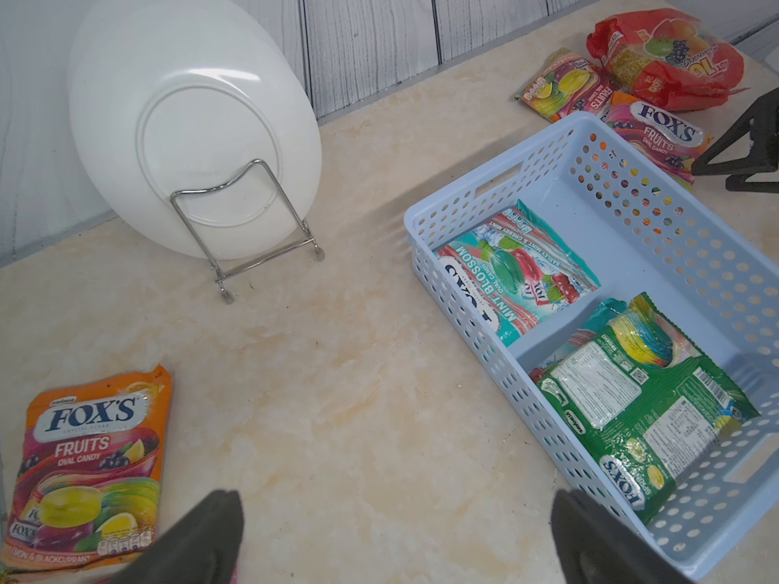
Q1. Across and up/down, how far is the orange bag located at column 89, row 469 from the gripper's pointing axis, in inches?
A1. left: 10.3, down: 6.5

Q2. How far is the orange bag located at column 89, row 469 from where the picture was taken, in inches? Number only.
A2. 11.7

